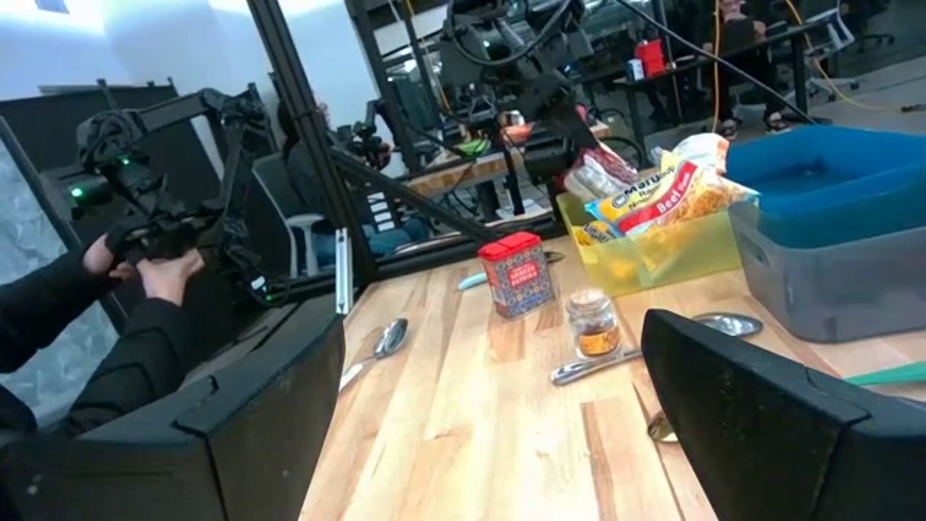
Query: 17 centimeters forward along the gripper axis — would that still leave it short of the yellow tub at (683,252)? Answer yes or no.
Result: Yes.
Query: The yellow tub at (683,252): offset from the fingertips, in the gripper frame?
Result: 22 centimeters to the right, 11 centimeters down and 36 centimeters forward.
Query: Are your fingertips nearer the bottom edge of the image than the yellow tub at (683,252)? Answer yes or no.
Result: Yes.
